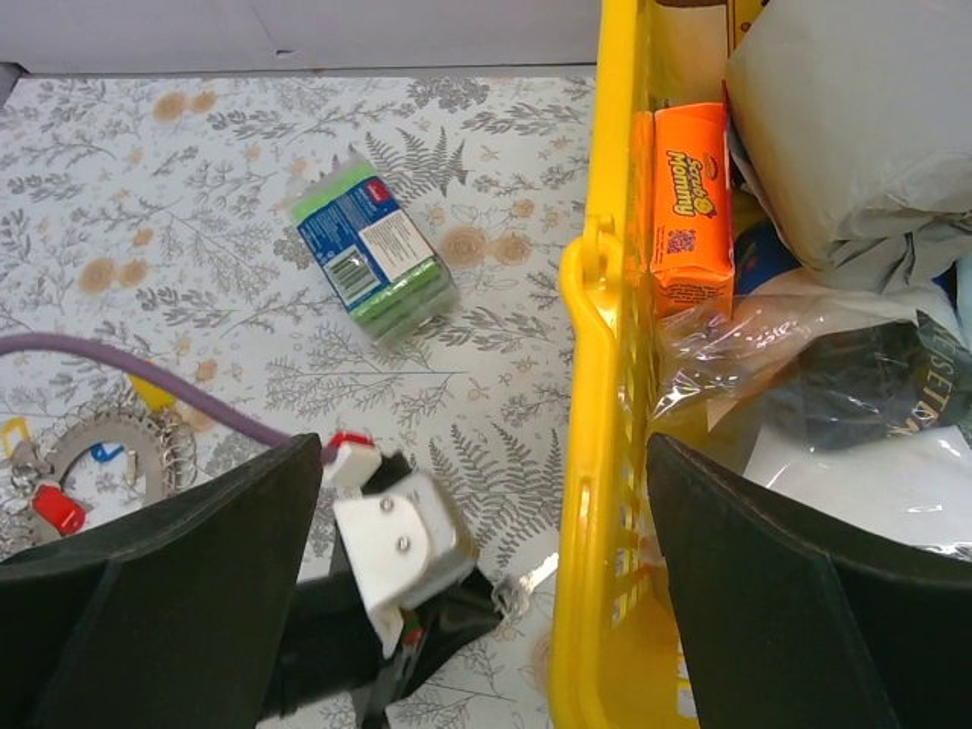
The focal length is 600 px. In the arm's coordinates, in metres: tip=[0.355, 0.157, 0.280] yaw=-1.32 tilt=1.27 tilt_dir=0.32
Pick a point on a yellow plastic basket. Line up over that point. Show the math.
Yellow plastic basket: at (615, 656)
Spot straight below the gripper: (572, 552)
Offset right in the picture ≈ 0.028 m
Offset up in the picture ≈ -0.051 m
Picture right, in the arm's axes = (cos(yaw), sin(yaw)) = (cos(-1.32), sin(-1.32)) = (0.248, -0.969)
Picture up, in the arm's axes = (-sin(yaw), cos(yaw)) = (0.969, 0.248)
Move = offset right · picture right + offset up · picture up = 0.028 · (0.248, -0.969) + (-0.051) · (0.969, 0.248) = (-0.042, -0.040) m
Target = tip + move = (0.355, 0.157) + (-0.042, -0.040) = (0.313, 0.117) m
Length of the move = √((-0.042)² + (-0.040)²) = 0.058 m
Lined up before moving (within 0.02 m)? 0.058 ≥ 0.02, so no
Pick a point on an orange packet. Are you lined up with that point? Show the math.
Orange packet: at (693, 272)
Spot straight below the gripper: (572, 552)
Offset right in the picture ≈ 0.075 m
Offset up in the picture ≈ 0.113 m
Picture right, in the arm's axes = (cos(yaw), sin(yaw)) = (cos(-1.32), sin(-1.32)) = (0.248, -0.969)
Picture up, in the arm's axes = (-sin(yaw), cos(yaw)) = (0.969, 0.248)
Move = offset right · picture right + offset up · picture up = 0.075 · (0.248, -0.969) + 0.113 · (0.969, 0.248) = (0.128, -0.045) m
Target = tip + move = (0.355, 0.157) + (0.128, -0.045) = (0.483, 0.112) m
Length of the move = √(0.128² + (-0.045)²) = 0.136 m
Lined up (within 0.02 m)? 0.136 ≥ 0.02, so no
